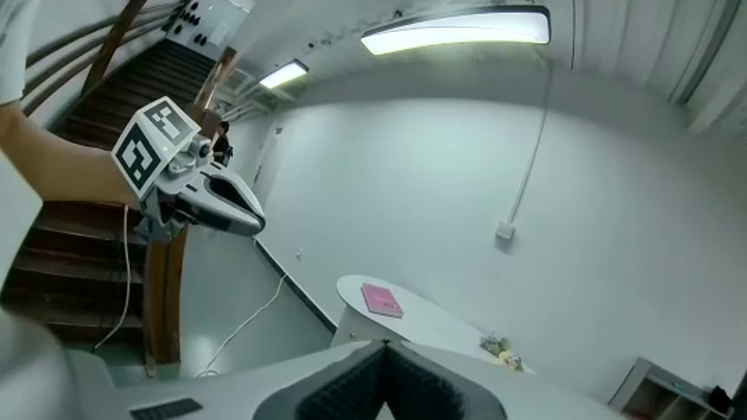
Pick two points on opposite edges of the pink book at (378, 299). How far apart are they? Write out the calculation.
Real span: about 18.0 cm
Edges: (362, 296), (399, 304)
Span in the image = sqrt((399 - 362)^2 + (304 - 296)^2) = 38 px
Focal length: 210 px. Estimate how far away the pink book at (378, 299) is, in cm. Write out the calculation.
Depth = focal length * real span / span in the image = 210 * 18.0 / 38 = 99.5 cm
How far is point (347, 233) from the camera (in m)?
1.720
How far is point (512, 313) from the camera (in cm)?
103.2
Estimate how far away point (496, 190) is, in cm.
116.5
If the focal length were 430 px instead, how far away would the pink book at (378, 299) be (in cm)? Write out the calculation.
Depth = focal length * real span / span in the image = 430 * 18.0 / 38 = 203.7 cm
